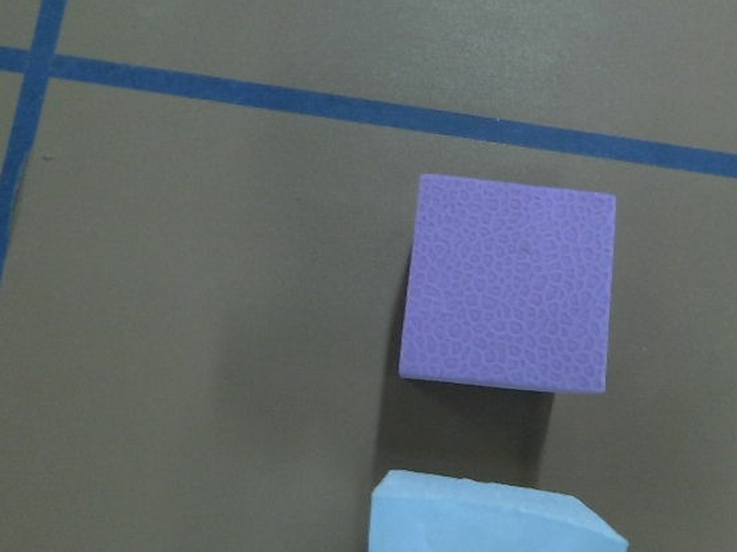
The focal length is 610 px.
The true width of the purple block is sixty millimetres.
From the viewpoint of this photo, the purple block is one hundred eighty-four millimetres away.
